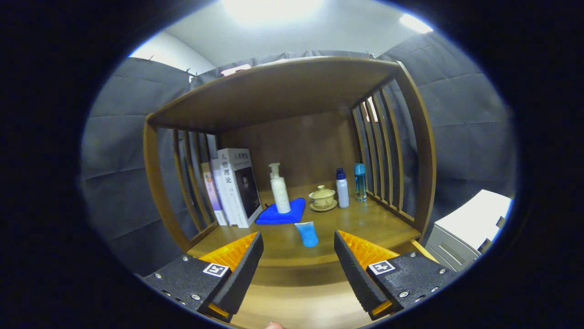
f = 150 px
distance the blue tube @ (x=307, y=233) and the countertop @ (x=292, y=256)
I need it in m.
0.062 m.
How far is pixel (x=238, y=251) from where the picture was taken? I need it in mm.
103 mm.
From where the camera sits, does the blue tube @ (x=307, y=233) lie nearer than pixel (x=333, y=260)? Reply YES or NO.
NO.
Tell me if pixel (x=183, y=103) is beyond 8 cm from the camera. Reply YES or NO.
YES.
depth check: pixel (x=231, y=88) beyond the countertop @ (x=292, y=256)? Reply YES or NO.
NO.
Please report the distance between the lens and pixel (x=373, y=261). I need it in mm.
77 mm.
